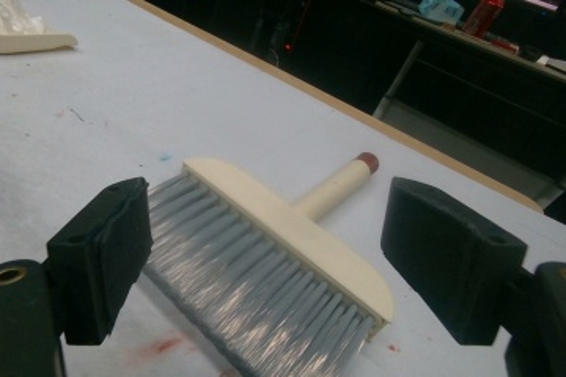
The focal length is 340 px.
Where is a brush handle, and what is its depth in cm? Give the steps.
Location: (324, 197)
Edge pixels: (330, 176), (346, 196)
Size in pixels = sqrt((346 - 330)^2 + (196 - 176)^2) = 26 px
Real size ≈ 2.0 cm
Depth = focal length * real size / size in pixels = 340 * 2.0 / 26 = 26.2 cm
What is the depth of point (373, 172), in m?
0.316
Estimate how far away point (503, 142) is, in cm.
141.0
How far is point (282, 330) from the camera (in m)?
0.169
